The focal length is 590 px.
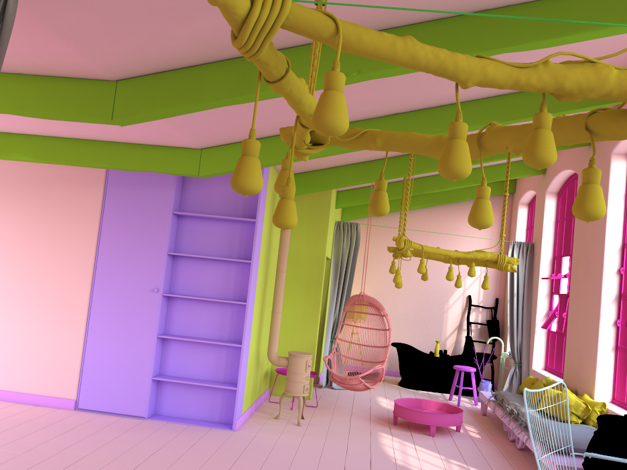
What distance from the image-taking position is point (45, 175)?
6965mm

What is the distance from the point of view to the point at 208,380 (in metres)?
6.82

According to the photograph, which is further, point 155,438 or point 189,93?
point 155,438

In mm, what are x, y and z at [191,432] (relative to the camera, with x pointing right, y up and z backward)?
(-1293, -2093, -6286)

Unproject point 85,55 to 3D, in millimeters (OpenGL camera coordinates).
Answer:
(-1364, 1071, -3548)

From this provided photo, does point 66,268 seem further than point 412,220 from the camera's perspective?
No

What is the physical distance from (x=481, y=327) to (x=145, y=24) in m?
9.84

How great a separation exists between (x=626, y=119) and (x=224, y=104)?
2.68 metres

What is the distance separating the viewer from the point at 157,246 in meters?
6.75

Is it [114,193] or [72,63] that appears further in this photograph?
[114,193]

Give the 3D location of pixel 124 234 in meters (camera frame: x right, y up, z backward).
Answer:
(-2.16, 0.00, -6.79)

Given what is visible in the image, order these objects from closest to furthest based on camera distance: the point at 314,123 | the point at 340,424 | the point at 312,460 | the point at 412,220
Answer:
the point at 314,123, the point at 312,460, the point at 340,424, the point at 412,220

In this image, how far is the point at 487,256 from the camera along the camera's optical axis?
282 inches

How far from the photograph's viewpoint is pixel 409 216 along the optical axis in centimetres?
1196

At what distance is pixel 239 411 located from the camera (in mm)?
6674

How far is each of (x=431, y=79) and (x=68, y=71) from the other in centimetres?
281

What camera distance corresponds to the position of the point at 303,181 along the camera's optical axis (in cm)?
792

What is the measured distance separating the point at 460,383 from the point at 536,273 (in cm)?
216

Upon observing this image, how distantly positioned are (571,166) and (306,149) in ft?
21.8

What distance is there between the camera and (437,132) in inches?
227

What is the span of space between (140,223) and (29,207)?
4.48 ft

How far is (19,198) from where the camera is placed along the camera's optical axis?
22.9 feet

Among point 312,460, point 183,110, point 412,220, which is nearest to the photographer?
point 183,110
